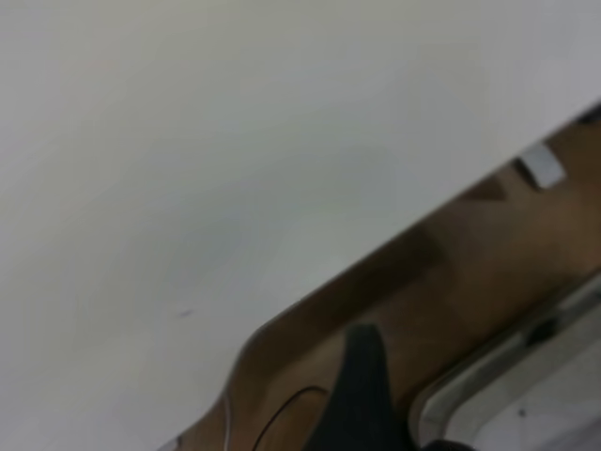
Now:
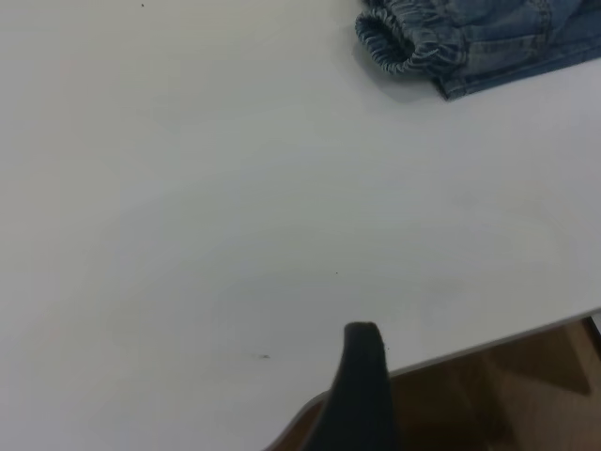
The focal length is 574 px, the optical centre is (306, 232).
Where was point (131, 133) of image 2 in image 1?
out of view
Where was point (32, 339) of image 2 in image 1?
out of view
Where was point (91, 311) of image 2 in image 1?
out of view
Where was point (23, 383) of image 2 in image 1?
out of view
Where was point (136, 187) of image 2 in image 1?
out of view
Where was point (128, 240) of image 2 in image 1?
out of view
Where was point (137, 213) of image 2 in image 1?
out of view
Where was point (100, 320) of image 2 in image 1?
out of view
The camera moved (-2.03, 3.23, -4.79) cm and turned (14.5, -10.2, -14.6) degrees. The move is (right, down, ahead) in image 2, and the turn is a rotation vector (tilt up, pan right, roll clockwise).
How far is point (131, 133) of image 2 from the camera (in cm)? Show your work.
In image 1: out of view, so can't triangulate
Estimated depth: about 43.7 cm
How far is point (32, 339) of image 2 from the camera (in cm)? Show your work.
In image 1: out of view, so can't triangulate
Estimated depth: about 34.8 cm
